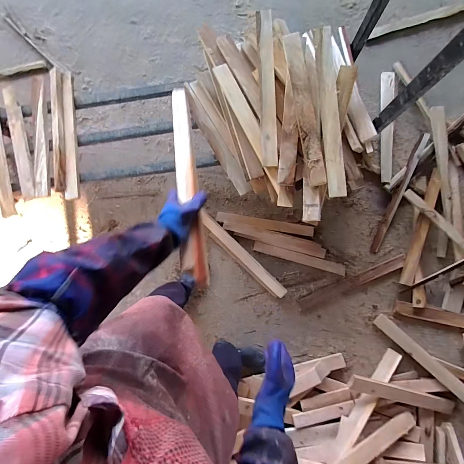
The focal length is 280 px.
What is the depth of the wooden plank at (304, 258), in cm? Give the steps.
Opposite edges: (253, 245), (345, 271)
Actual size ~ 40.9 cm
Apparent size = sqrt((345 - 253)**2 + (271 - 245)**2) = 96 px
Distance = focal length * actual size / apparent size = 280 * 40.9 / 96 = 119.3 cm
